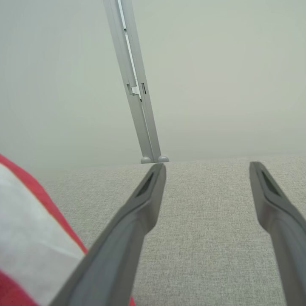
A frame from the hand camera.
Which is nearer to us in this shot, the surface at (198, 15) or the surface at (69, 209)? Answer in a sentence.
Looking at the surface at (198, 15) and the surface at (69, 209), what sits nearer the lens is the surface at (69, 209).
How far does the surface at (280, 13) lie from the point of view of this shot? I need it in millimetres. Answer in a sentence.
The image puts the surface at (280, 13) at a depth of 506 millimetres.
what's the real distance the surface at (159, 277) to the surface at (251, 122)
I need it in millimetres. Answer in a sentence.
The straight-line distance between the surface at (159, 277) and the surface at (251, 122) is 588 millimetres.
Along the viewing direction, how far away is the surface at (79, 103)? I need it in millimetres. Answer in a sentence.
In this image, the depth of the surface at (79, 103) is roughly 792 millimetres.
